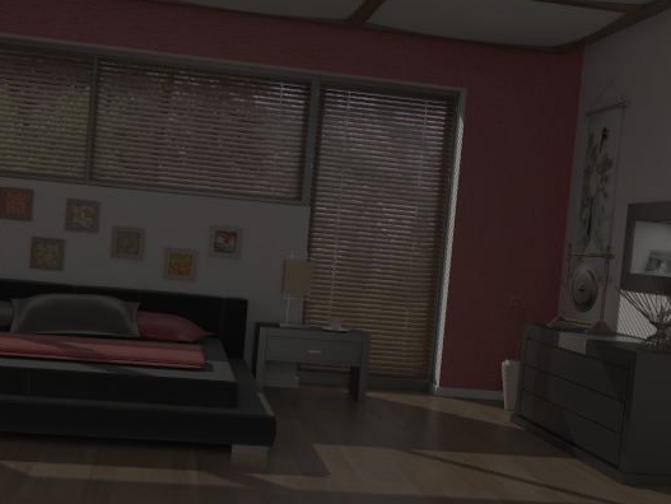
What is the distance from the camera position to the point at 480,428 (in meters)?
6.38

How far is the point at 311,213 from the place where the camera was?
305 inches

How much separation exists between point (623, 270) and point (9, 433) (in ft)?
11.9

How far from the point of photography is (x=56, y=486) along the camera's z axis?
4.10m

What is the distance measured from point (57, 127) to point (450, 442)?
11.4ft

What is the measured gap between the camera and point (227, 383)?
5.11 m

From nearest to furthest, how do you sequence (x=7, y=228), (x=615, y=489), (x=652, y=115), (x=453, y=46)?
(x=615, y=489)
(x=652, y=115)
(x=7, y=228)
(x=453, y=46)

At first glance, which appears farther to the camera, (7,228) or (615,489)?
(7,228)

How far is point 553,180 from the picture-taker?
7.78m

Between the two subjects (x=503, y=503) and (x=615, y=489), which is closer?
(x=503, y=503)

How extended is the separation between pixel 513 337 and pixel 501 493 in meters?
3.21

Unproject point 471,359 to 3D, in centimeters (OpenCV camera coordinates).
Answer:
(94, 74, 773)

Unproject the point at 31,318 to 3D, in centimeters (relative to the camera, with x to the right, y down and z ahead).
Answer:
(-171, 38, 642)

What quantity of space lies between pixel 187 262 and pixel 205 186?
2.04ft

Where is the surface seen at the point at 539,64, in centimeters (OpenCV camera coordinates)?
(139, -128, 775)

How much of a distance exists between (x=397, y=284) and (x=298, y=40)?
177 cm

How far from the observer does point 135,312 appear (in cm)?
674

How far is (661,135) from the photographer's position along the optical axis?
6381mm

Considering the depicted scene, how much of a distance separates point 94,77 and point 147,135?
503 millimetres

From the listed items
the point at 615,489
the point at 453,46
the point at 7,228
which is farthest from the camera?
the point at 453,46

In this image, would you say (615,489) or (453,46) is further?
(453,46)

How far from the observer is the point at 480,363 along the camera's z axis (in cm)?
774

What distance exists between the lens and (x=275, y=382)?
24.3 feet
